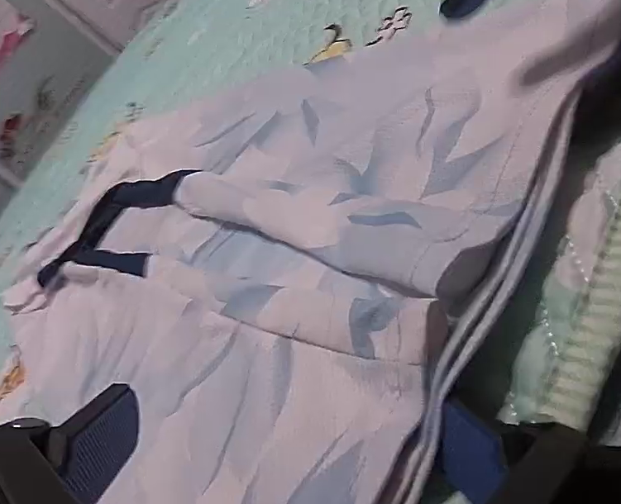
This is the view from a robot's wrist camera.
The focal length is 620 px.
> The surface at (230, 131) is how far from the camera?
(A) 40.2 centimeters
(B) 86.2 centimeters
A
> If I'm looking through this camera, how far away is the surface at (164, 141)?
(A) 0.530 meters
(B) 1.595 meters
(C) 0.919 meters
A
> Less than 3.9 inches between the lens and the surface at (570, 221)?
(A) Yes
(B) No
B
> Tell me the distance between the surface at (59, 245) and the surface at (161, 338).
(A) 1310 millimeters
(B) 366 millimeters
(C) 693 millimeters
B
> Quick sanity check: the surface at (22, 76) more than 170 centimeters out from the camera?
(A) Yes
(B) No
A
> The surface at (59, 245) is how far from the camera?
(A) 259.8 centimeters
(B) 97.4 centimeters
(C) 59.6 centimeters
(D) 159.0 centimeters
C
